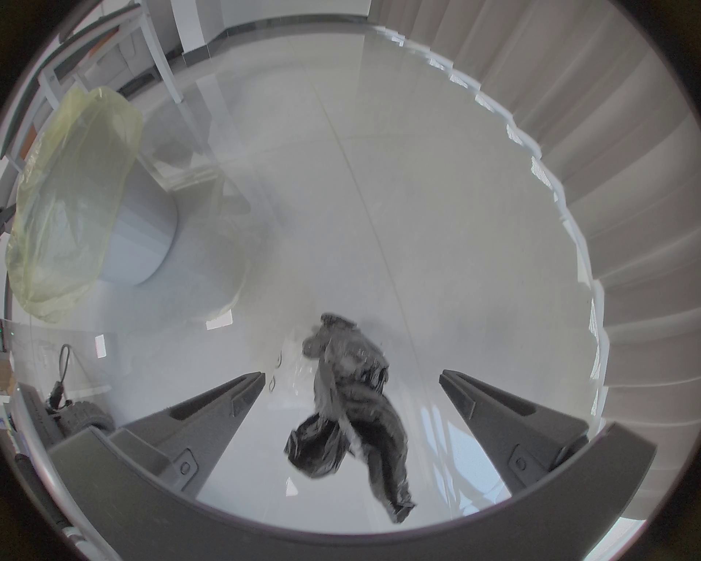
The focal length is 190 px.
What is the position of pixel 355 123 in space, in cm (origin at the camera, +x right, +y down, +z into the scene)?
(1.4, -33.1, 33.1)

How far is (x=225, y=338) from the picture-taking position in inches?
8.80

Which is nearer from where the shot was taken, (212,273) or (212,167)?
(212,273)

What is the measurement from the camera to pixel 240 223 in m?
0.259

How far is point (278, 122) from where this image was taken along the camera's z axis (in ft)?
1.029

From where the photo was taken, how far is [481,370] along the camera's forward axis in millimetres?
250

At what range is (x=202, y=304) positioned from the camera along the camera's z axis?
0.229 metres

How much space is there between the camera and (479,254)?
293mm

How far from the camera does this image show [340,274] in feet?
0.848

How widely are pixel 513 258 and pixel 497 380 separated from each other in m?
0.233

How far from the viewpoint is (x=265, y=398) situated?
215mm

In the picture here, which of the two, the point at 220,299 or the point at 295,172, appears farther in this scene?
the point at 295,172

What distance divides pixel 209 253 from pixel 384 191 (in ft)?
0.968

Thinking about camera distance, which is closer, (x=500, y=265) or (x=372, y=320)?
(x=372, y=320)

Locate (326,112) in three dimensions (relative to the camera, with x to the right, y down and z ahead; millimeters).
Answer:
(-50, -371, 334)

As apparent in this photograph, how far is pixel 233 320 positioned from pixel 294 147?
314 mm

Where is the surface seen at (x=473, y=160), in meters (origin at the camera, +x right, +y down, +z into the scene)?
(0.294, -0.284, 0.352)

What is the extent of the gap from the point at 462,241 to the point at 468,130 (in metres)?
0.383

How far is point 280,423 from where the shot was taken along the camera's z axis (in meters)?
0.208

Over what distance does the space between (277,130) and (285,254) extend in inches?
10.93

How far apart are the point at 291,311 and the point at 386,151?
335 mm
